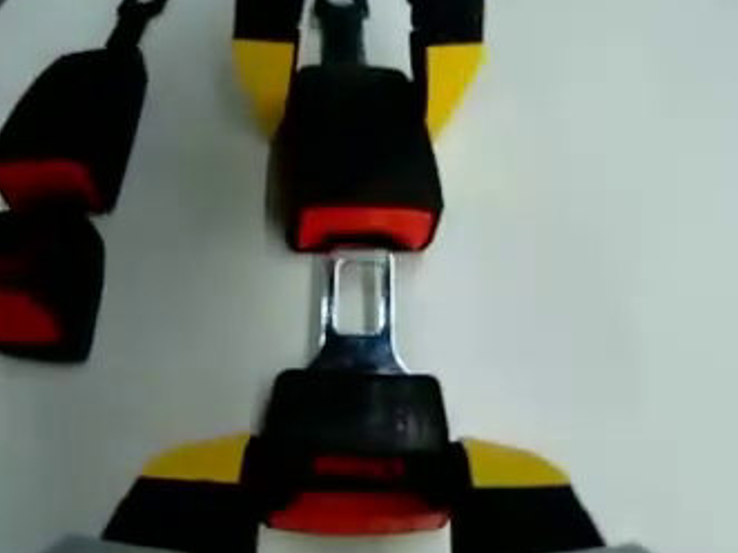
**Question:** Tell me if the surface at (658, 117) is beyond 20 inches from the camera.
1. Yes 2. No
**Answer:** 2

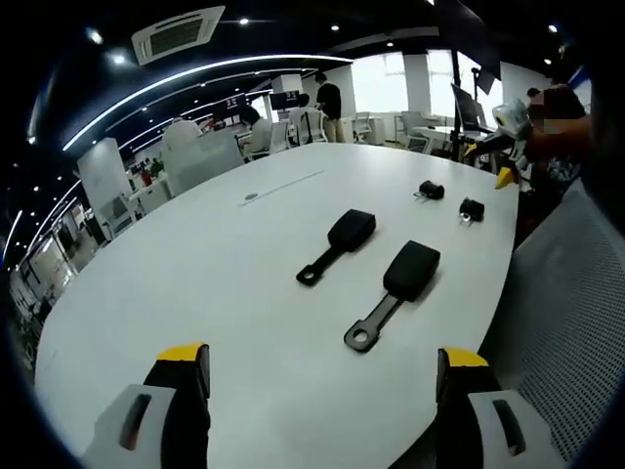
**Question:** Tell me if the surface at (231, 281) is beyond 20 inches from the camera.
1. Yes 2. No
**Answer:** 2

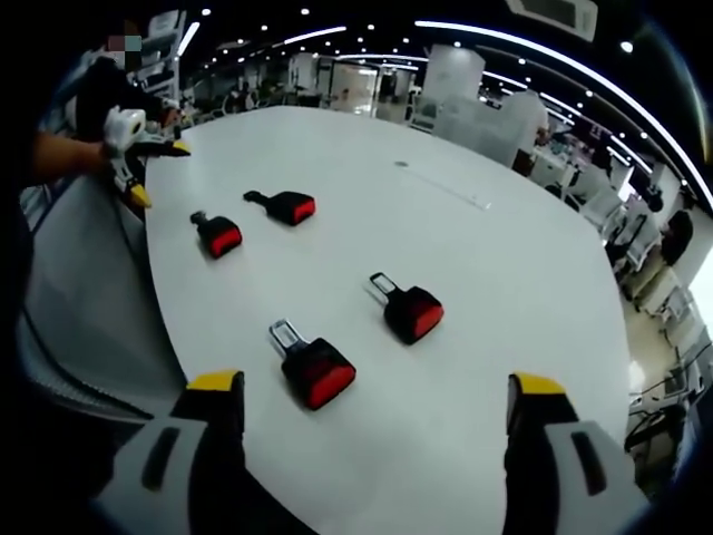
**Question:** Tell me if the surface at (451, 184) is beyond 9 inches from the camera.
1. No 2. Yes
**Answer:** 2

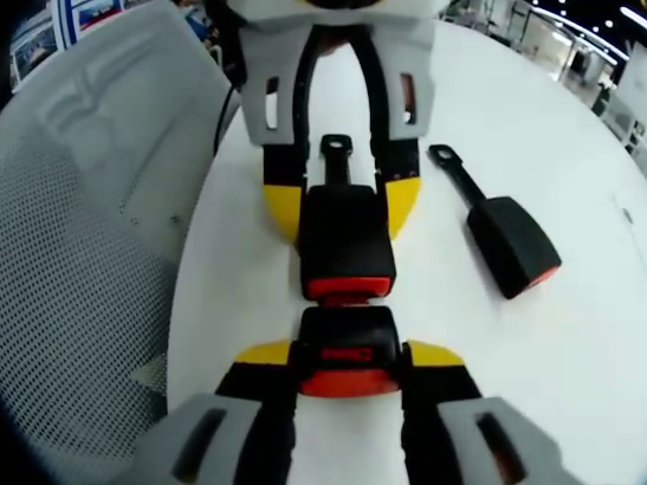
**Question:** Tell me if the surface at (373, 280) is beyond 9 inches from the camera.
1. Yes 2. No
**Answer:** 2

